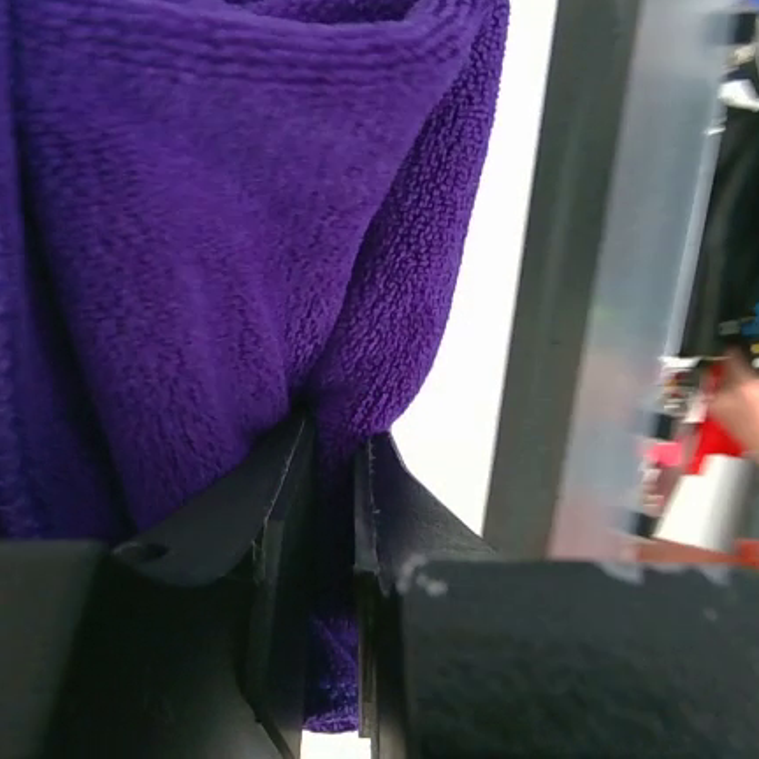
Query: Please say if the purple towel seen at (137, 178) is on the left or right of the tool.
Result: left
